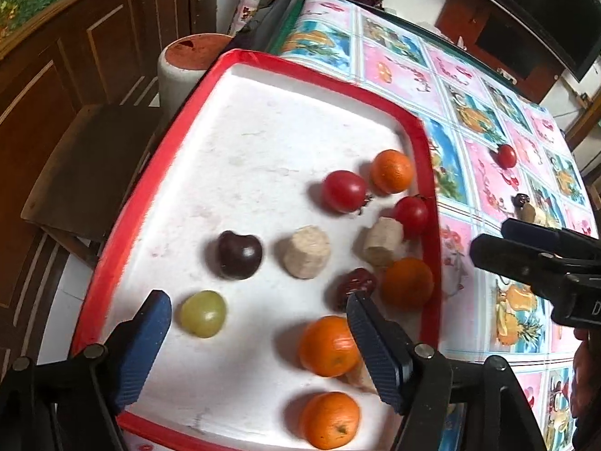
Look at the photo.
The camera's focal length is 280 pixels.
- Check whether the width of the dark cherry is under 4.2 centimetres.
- yes
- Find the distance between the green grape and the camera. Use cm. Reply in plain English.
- Roughly 13.8 centimetres.
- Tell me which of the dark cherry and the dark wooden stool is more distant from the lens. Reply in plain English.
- Looks like the dark wooden stool.
